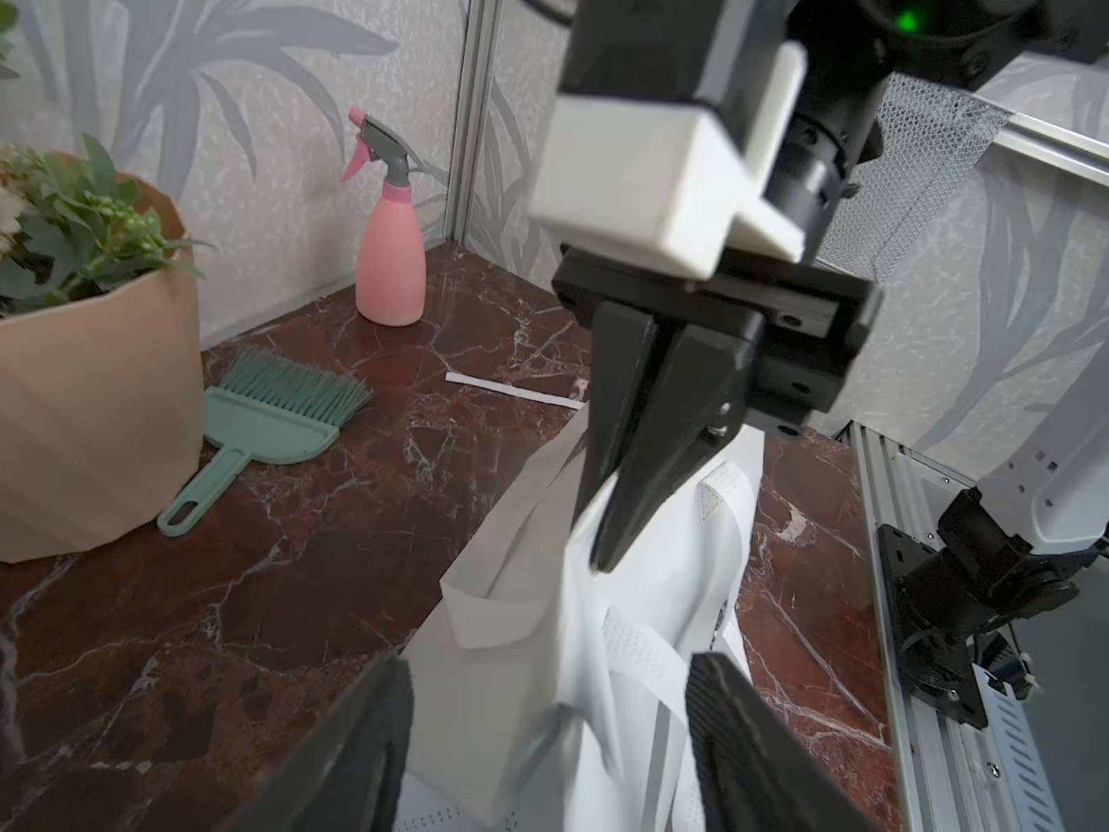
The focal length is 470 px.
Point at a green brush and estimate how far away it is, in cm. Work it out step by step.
Pixel: (281, 408)
Edge pixels: (158, 527), (316, 369)
Span in the image = sqrt((316 - 158)**2 + (527 - 369)**2) = 223 px
Physical span ~ 18.5 cm
Depth = focal length * physical span / span in the image = 470 * 18.5 / 223 = 39.0 cm
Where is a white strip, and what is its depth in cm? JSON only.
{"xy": [451, 376], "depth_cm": 54.7}
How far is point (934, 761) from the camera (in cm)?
37.3
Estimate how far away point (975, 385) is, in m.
0.65
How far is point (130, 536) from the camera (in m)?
0.33
